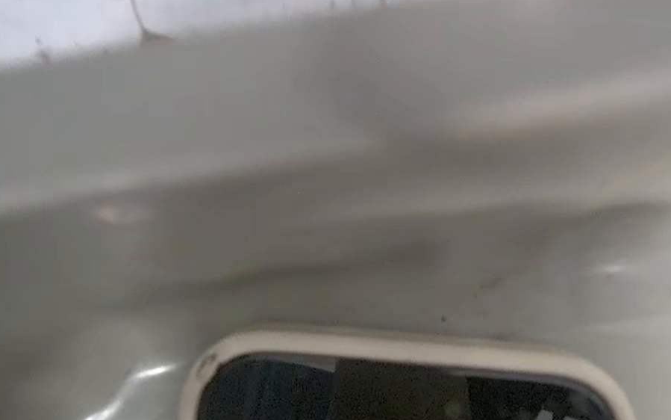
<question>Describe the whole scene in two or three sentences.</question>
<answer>A blurry close-up shows a smooth grey surface with soft ridges, shadows and a few shiny highlights. At the bottom, a dark, glossy panel with rounded corners and a pale beige rim is partly in view. A bright whitish area with a few dark marks shows in the top left corner.</answer>
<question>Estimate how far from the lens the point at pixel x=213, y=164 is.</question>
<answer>9.7 centimetres.</answer>
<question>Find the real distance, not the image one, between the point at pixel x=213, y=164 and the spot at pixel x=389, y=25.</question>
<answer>3.9 centimetres.</answer>
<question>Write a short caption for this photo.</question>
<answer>Dark panel with pale rim against grey surface</answer>
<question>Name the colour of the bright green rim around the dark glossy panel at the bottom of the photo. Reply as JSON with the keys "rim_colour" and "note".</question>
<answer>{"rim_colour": "pale beige", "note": "The rim around the dark panel is not bright green."}</answer>
